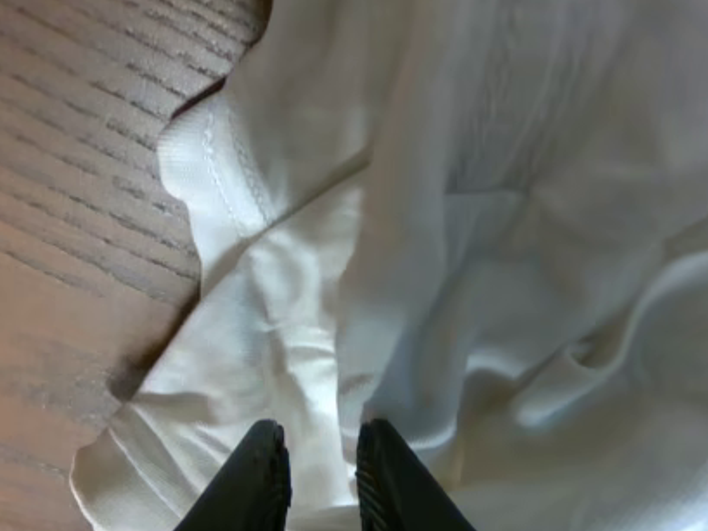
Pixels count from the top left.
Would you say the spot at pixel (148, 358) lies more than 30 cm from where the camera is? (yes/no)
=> no
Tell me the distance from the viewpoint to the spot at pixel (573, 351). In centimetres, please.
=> 11.1
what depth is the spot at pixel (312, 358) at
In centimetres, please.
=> 12.3
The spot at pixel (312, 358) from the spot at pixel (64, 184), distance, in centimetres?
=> 6.4
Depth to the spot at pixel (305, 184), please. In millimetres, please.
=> 103
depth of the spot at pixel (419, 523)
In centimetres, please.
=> 6.2
